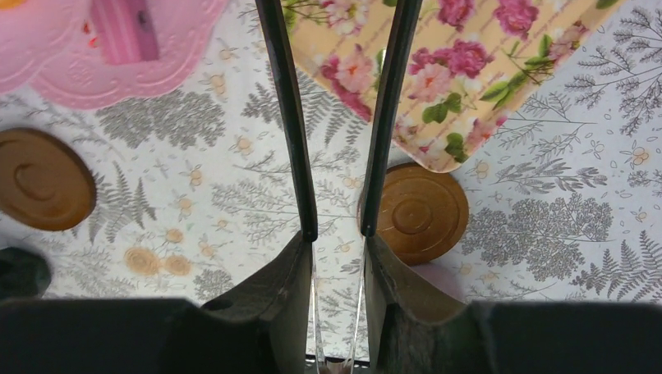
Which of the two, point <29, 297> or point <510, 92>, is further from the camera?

point <29, 297>

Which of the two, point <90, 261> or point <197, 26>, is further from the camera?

point <90, 261>

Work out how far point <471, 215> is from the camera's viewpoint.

approximately 356mm

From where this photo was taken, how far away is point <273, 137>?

approximately 335mm

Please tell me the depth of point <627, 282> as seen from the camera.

approximately 379mm

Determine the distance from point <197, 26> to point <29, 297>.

approximately 349mm

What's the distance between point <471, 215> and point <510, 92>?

approximately 124mm

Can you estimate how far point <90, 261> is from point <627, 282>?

approximately 603mm

